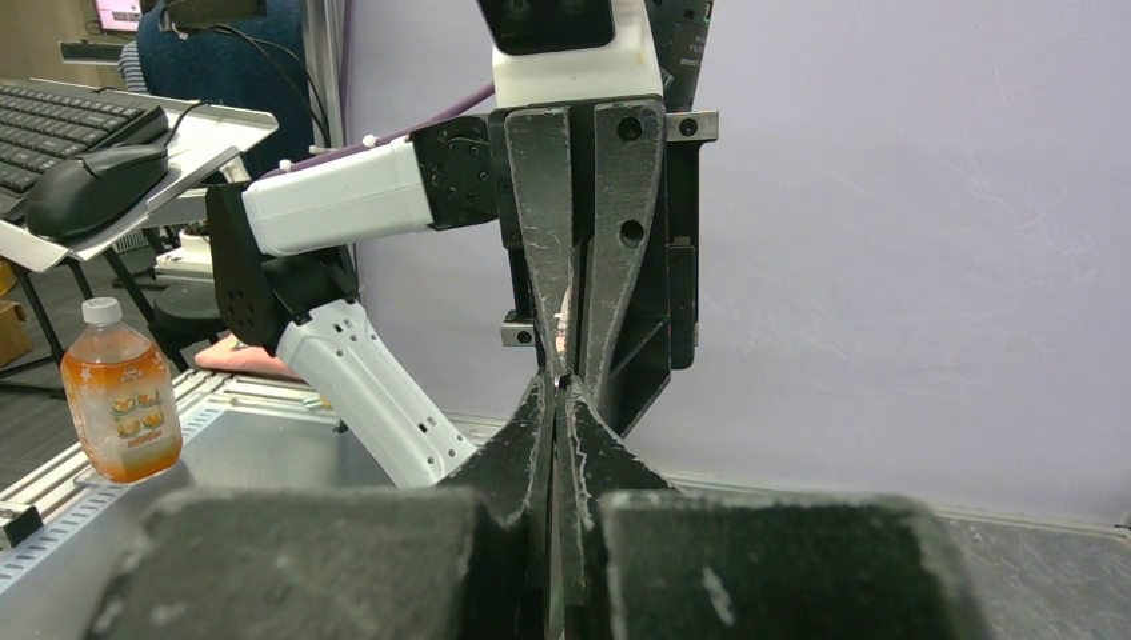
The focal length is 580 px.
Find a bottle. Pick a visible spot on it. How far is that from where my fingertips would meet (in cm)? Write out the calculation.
Where the fingertips would meet: pixel (556, 387), depth ≈ 15.0 cm
Bottle: pixel (115, 367), depth ≈ 57.3 cm
Forward = object depth − fingertip depth = 57.3 − 15.0 = 42.3 cm
Right of the fingertips ≈ -44.7 cm
Down from the fingertips ≈ 2.9 cm
Straight-line distance = √(forward² + right² + down²) = √(42.3² + (-44.7)² + 2.9²) = 61.6 cm
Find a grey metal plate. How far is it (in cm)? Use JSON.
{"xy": [256, 450], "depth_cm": 69.7}
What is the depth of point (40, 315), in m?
2.00
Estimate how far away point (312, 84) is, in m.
0.61
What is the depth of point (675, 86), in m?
0.25
